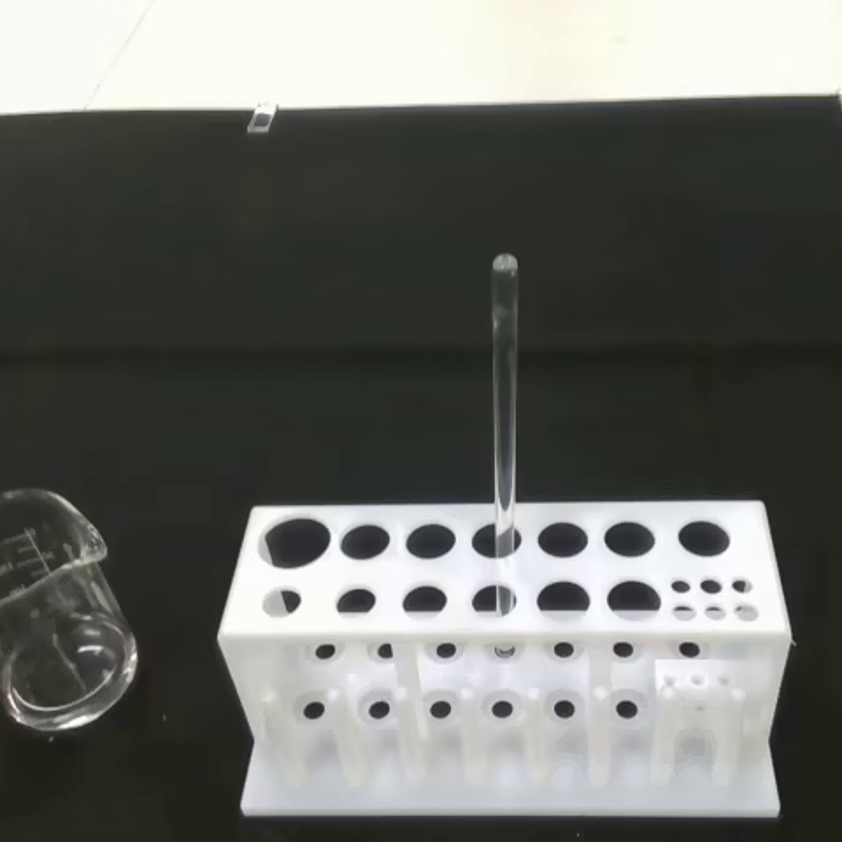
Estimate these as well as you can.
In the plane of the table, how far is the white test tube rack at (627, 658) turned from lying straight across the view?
5°

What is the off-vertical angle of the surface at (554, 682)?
90°

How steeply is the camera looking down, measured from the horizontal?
43°

